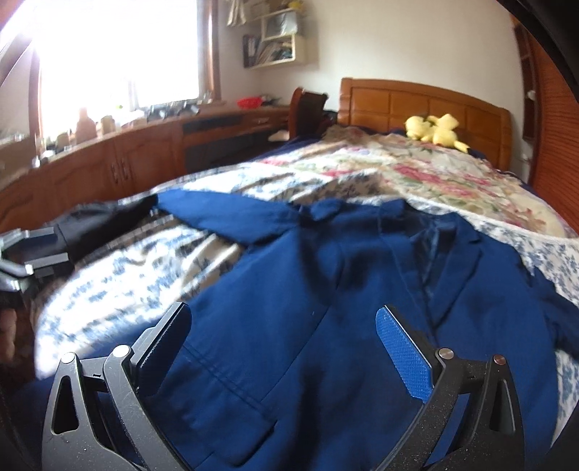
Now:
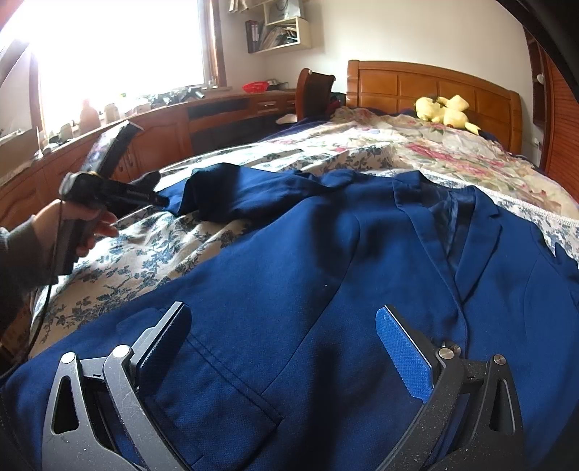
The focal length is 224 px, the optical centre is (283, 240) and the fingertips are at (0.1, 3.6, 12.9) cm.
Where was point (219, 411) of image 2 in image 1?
[226, 414]
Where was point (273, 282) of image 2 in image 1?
[268, 308]
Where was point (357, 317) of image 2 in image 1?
[342, 340]
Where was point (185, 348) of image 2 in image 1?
[195, 365]
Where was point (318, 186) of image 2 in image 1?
[307, 219]
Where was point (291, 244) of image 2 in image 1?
[283, 275]
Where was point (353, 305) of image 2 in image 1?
[338, 329]
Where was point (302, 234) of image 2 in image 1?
[293, 263]
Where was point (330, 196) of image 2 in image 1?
[318, 228]
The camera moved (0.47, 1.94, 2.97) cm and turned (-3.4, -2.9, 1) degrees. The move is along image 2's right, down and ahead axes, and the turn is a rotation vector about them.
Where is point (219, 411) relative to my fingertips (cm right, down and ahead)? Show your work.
In image 1: (226, 414)
Lens distortion: significant, but it mostly cancels in the depth
With the camera's turn undone = (226, 414) rotated by (3.4, 2.9, -1) degrees = (243, 393)
Shift in x = 243 - 219 = 24 px
Pixels from centre = 243 - 283 = -40 px
Depth = (focal length · move right - pixels from centre · move ahead) / shift = (224 · 0.47 - (-40) · 2.97) / 24 = (105.28 - (-118.8)) / 24 = 224.08 / 24 = 9.3 cm
Right of the camera ≈ -3.6 cm
Down from the camera ≈ 9.5 cm
From the fingertips = (right, down, depth) - fingertips = (-3.6, 9.5, 9.3) - (0.1, 3.6, 12.9) = (-3.7, 5.9, -3.6) cm
Is that point where the fingertips would close? no
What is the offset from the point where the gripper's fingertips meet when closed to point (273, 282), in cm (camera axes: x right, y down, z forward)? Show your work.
In image 1: (268, 308)
Lens distortion: too large to triangulate
Estimated depth ≈ 17.3 cm
Right of the camera = (x - centre x) · depth / focal length = (273 - 283) · 17.3 / 224 = -0.8 cm
Down from the camera = (y - centre y) · depth / focal length = (282 - 240) · 17.3 / 224 = 3.2 cm
From the fingertips = (right, down, depth) - fingertips = (-0.8, 3.2, 17.3) - (0.1, 3.6, 12.9) = (-0.9, -0.4, 4.4) cm
Is that point where the fingertips would close? no
